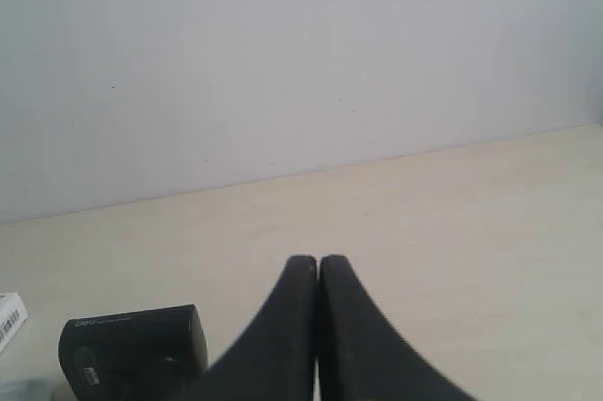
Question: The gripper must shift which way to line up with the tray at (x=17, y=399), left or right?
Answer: Left, I think.

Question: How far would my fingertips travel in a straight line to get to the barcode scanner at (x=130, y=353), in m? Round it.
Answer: 0.30 m, roughly.

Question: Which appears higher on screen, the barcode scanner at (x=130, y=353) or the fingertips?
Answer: In the photo, the fingertips appear higher than the barcode scanner at (x=130, y=353).

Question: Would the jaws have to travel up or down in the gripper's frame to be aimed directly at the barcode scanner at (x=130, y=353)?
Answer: Move down.

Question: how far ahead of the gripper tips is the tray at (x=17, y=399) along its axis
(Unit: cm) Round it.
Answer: That'd be 22 cm.

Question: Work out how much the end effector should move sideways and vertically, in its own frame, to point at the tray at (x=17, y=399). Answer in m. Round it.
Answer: Move 0.24 m to the left and 0.26 m down.

